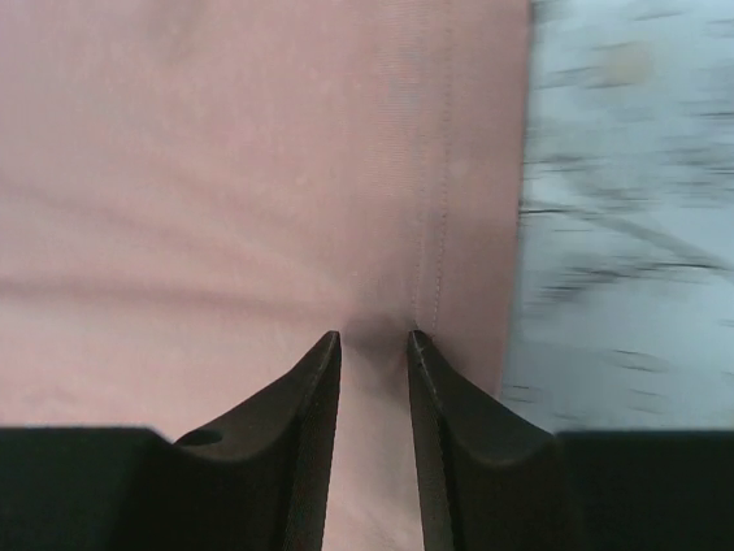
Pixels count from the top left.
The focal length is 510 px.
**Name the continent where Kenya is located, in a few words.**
Kenya is in Africa.

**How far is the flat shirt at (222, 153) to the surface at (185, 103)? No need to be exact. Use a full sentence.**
Measured point to point, the flat shirt at (222, 153) and the surface at (185, 103) are 2 centimeters apart.

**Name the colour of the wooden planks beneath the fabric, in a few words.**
It's not wooden planks; it's a pale marbled surface.

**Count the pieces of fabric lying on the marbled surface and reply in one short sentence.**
There is one piece of fabric.

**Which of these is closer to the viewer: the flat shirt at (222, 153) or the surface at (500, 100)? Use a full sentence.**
When the flat shirt at (222, 153) and the surface at (500, 100) are compared by distance to the camera, the closer is the surface at (500, 100).

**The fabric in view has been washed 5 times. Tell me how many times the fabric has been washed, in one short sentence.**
The fabric has been washed 5 times.

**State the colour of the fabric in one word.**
Pink

